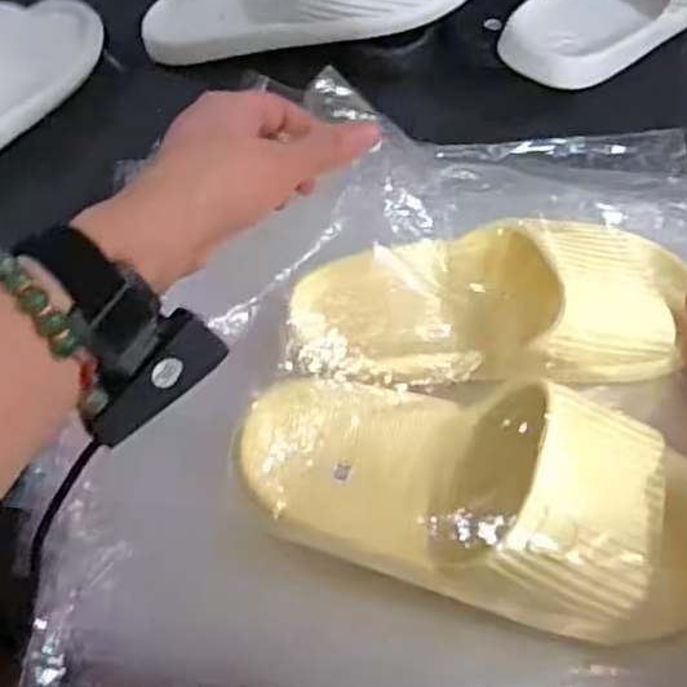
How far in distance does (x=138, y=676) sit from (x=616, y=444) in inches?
9.71

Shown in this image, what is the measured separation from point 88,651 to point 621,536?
0.812ft

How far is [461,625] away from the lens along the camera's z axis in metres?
0.421

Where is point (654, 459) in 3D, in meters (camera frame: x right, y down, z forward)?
(0.153, 0.055, 0.398)

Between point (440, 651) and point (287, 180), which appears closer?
point (287, 180)

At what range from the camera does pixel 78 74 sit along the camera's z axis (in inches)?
24.61

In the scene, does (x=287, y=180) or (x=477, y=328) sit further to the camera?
(x=477, y=328)

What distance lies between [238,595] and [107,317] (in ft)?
0.540

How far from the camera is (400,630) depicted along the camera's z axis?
1.385 feet

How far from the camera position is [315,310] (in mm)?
468

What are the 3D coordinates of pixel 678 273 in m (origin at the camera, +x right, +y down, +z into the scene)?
(0.208, -0.045, 0.487)

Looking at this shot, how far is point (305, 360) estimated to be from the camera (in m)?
0.400

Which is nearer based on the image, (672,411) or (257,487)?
(257,487)

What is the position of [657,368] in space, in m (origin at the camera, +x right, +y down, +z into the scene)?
(0.176, 0.012, 0.444)

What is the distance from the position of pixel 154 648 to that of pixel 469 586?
0.150 m

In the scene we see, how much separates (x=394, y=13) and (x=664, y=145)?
237 millimetres

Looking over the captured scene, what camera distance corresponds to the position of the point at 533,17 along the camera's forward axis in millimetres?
587

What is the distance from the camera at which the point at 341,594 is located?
428mm

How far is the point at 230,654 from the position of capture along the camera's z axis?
409 millimetres

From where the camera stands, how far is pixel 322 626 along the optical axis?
0.422 meters

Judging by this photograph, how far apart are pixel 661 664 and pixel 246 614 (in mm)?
197
